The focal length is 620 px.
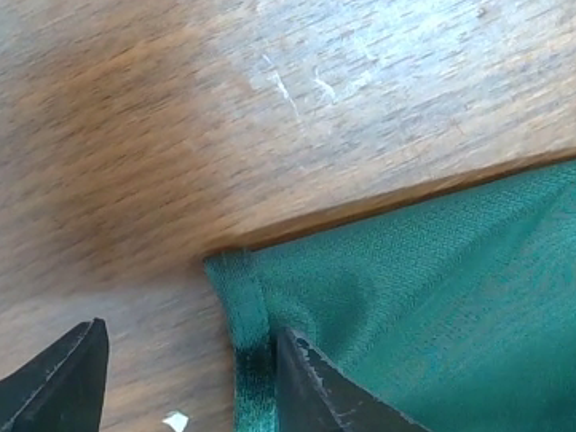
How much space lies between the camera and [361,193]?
16.6 cm

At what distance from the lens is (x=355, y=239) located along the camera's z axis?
168mm

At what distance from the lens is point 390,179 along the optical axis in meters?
0.17

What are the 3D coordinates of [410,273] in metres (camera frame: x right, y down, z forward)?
(0.033, 0.016, 0.175)

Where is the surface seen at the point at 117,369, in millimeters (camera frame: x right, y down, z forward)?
(-49, 44, 172)

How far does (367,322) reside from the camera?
0.588 ft

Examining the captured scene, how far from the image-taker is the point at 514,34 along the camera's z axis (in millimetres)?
156

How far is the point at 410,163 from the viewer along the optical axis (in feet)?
0.54

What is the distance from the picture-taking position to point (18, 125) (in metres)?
0.14

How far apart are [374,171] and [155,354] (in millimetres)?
79

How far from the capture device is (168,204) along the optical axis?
0.505ft

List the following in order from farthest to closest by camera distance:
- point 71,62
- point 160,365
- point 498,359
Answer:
point 498,359
point 160,365
point 71,62

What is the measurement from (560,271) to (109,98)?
0.14 m

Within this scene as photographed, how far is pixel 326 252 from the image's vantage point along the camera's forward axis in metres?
0.17

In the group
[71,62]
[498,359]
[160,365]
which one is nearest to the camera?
[71,62]

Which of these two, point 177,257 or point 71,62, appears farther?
point 177,257

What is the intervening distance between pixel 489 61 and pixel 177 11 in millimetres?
76

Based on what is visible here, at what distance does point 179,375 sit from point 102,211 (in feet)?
0.19

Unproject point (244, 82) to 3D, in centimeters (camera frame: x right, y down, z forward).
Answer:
(-1.0, -3.1, 14.5)

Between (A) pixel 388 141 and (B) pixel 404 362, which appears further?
(B) pixel 404 362

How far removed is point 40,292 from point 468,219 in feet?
0.38

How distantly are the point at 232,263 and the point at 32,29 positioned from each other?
7.4 cm

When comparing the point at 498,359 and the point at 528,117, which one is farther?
the point at 498,359
